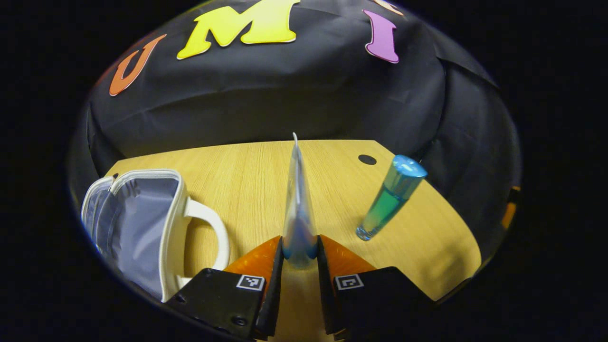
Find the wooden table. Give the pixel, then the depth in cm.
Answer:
[247,175], 29.3 cm

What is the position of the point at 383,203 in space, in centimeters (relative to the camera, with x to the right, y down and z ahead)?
(8.2, 3.6, 13.7)

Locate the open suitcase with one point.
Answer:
(137,223)

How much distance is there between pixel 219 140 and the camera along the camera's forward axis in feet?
1.340

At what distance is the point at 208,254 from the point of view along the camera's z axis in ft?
0.471

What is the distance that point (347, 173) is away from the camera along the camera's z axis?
0.317 meters

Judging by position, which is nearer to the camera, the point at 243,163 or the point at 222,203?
the point at 222,203

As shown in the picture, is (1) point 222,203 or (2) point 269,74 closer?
(1) point 222,203

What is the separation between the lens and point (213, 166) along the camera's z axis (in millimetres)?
311

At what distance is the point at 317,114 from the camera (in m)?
0.416

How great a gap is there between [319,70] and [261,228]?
442 millimetres

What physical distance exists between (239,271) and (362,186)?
0.876ft

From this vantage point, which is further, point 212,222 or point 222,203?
point 222,203

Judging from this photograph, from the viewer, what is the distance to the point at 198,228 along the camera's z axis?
0.572 ft

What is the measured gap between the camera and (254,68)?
29.3cm

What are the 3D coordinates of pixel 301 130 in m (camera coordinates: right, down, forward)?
(-0.005, -0.145, 0.445)

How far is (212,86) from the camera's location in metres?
0.295

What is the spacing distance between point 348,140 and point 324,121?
10.9cm

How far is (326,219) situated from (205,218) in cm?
17.0
